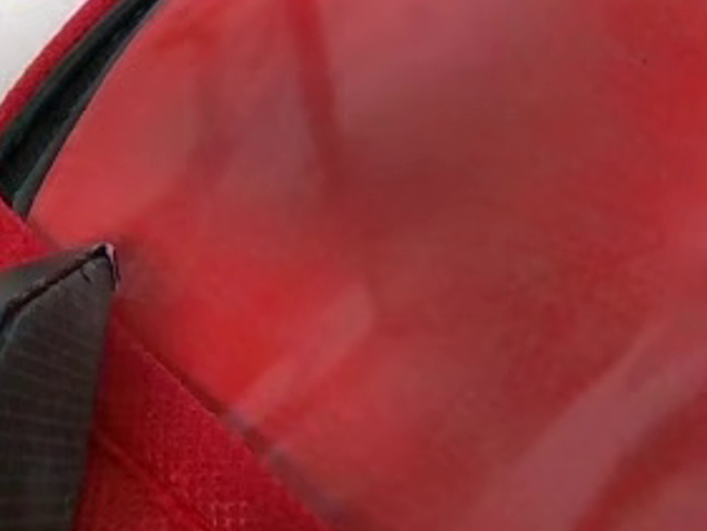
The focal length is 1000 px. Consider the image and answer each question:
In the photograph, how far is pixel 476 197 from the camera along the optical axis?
0.356ft

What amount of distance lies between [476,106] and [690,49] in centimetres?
2.6

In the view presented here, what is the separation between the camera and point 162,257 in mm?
106

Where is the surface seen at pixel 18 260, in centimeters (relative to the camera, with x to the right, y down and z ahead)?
(-3.5, -0.1, 10.4)

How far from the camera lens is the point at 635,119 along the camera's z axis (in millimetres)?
111

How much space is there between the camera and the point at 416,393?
0.324 ft

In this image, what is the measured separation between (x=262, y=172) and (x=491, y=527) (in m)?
0.045

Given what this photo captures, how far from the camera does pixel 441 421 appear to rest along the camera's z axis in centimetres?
9.8

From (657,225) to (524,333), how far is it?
19mm

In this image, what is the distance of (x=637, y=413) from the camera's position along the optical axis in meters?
0.098

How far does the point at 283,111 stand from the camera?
114mm

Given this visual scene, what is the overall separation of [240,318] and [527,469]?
3.2 centimetres

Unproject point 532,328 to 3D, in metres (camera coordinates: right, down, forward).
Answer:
(0.018, 0.006, 0.102)

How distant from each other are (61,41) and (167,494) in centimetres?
6.0

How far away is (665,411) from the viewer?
9.8 cm

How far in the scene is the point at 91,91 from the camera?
0.118 metres

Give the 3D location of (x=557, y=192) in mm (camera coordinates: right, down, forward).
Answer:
(22, -8, 108)

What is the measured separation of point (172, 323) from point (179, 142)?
0.022 meters
